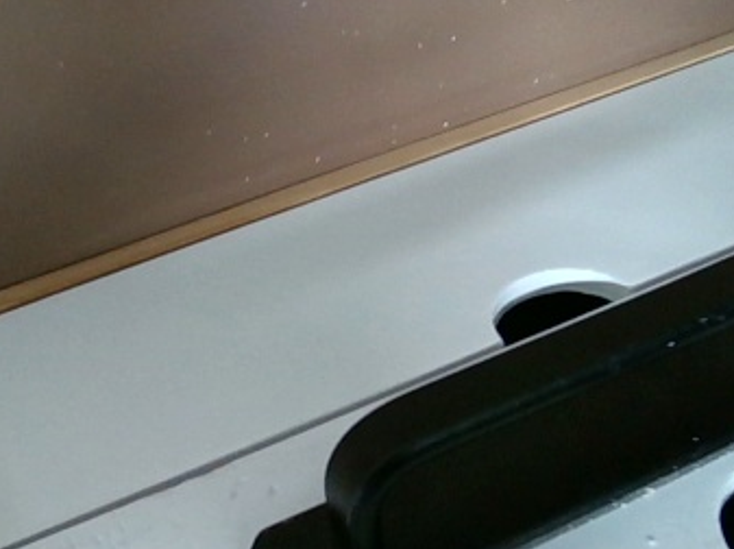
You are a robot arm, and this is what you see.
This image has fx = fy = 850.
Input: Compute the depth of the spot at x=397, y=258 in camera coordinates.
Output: The depth is 27.5cm.
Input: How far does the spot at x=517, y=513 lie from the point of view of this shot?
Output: Maybe 18.6cm.
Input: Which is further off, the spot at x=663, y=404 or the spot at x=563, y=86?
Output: The spot at x=563, y=86 is farther.
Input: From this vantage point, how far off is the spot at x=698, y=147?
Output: 30.6cm from the camera.
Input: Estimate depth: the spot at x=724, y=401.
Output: Roughly 20.3cm.
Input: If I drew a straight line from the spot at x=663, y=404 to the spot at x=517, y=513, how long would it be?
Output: I get 4.1cm.
